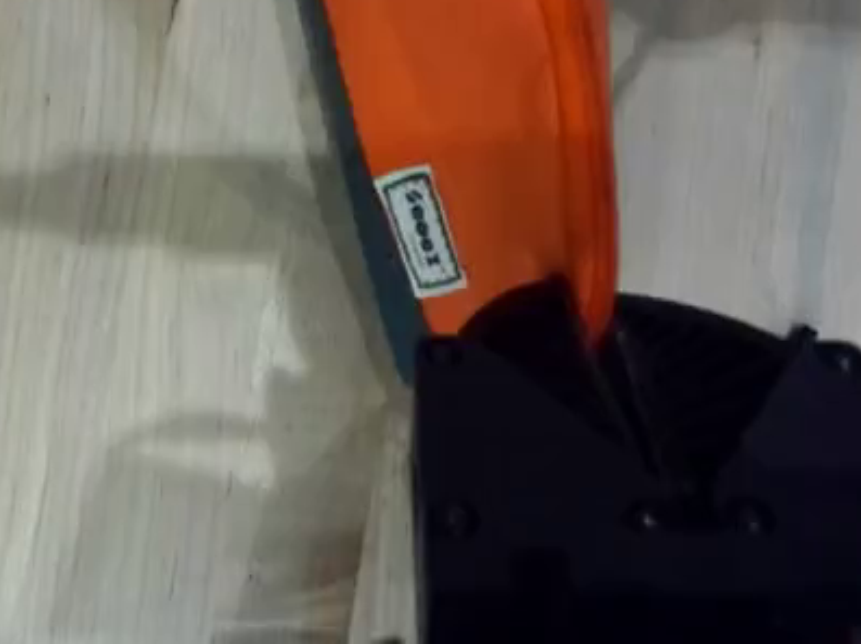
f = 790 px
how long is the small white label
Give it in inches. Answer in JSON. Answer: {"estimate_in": 1.4}
